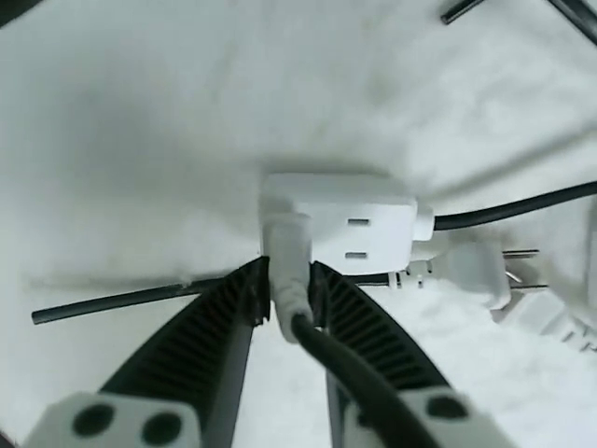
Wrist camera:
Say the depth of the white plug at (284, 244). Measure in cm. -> 13 cm
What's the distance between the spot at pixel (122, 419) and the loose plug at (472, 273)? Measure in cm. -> 12 cm
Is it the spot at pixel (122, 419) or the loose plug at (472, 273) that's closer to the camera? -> the spot at pixel (122, 419)
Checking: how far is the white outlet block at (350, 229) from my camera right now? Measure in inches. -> 5 in
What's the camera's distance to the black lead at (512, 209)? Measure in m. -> 0.14 m
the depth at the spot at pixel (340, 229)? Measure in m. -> 0.13 m
